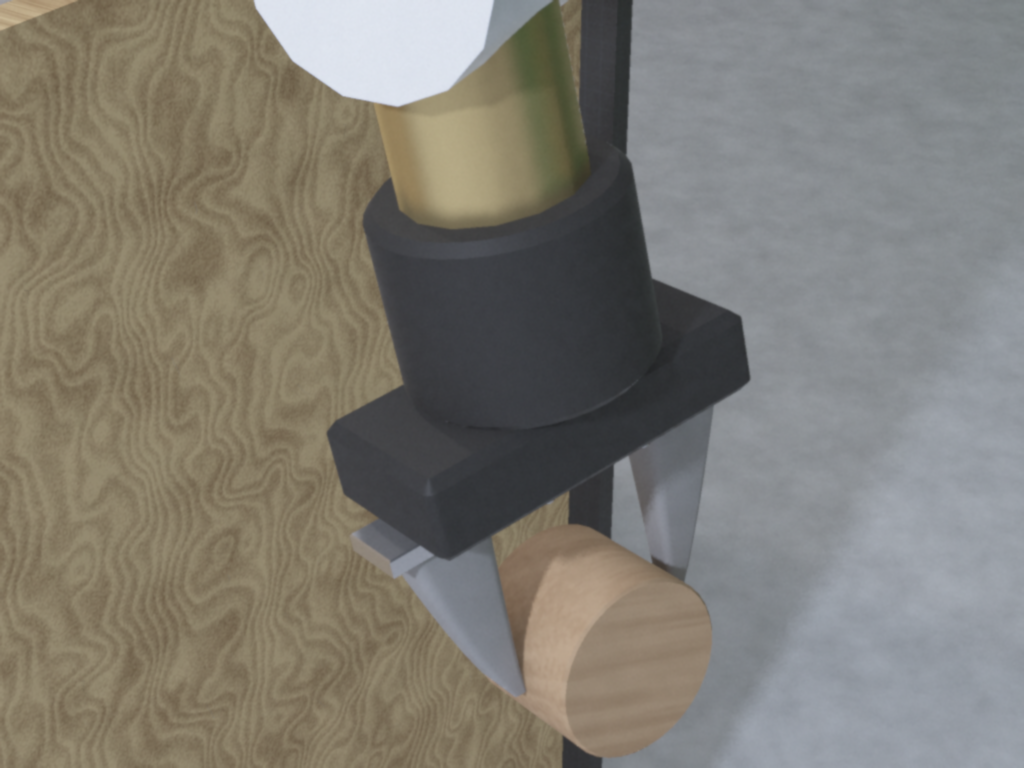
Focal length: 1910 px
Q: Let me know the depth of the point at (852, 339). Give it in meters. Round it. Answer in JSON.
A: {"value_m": 2.4}
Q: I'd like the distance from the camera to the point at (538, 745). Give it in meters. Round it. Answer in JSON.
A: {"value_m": 1.3}
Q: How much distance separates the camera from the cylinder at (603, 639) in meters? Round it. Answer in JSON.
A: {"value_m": 0.5}
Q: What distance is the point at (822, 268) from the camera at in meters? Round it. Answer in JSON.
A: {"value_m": 2.6}
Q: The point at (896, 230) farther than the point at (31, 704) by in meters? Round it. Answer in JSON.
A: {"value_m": 1.8}
